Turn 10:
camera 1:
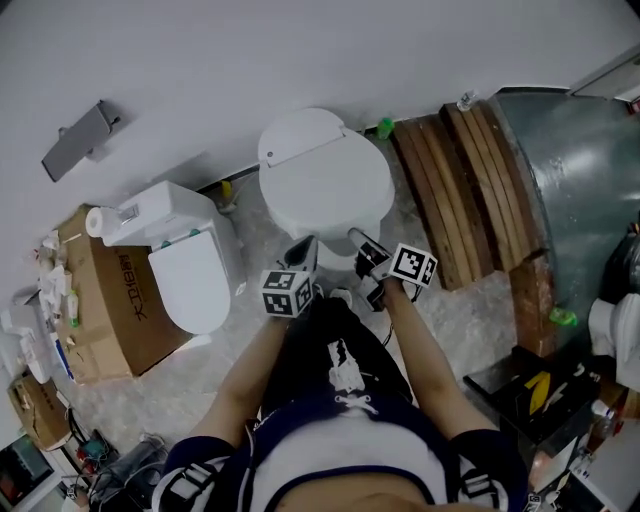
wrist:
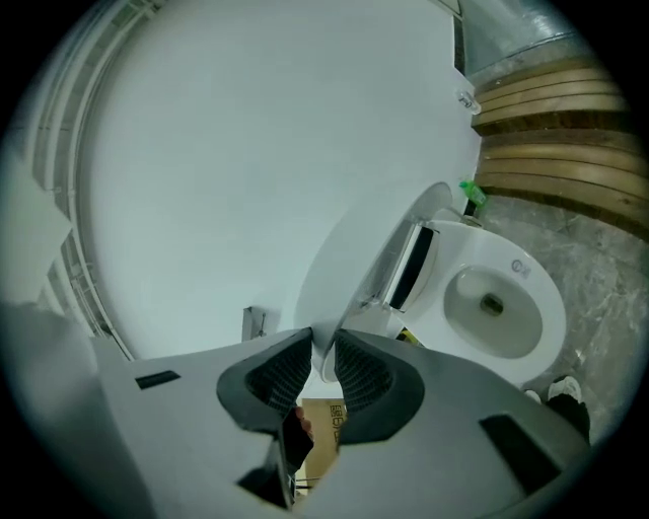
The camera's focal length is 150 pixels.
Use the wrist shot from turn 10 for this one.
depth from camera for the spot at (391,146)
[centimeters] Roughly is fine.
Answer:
55
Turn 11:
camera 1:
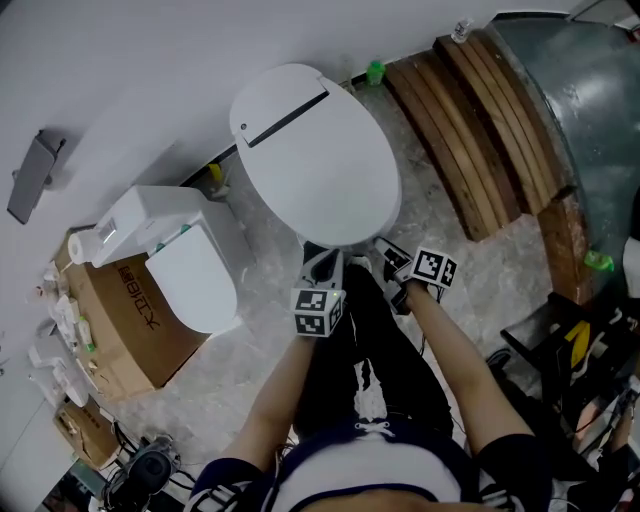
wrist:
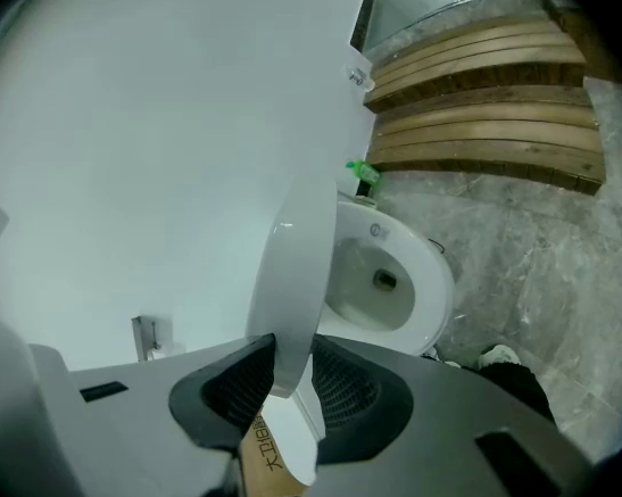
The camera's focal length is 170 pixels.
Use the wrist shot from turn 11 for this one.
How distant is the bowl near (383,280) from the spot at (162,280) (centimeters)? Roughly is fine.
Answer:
92
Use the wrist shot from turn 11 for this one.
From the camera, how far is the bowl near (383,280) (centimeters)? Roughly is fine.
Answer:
64
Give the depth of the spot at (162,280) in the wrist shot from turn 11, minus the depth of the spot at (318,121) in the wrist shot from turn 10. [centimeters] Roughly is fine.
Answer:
8
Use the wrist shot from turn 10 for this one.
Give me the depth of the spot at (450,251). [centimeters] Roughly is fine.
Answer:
39
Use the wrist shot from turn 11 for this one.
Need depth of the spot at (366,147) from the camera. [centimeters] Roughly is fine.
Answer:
91
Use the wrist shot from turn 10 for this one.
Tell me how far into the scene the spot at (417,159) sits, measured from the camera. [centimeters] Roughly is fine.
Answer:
58
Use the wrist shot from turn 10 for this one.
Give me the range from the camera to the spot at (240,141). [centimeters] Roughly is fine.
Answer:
48
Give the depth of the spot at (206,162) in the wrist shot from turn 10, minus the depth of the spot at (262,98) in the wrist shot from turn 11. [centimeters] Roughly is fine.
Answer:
-11
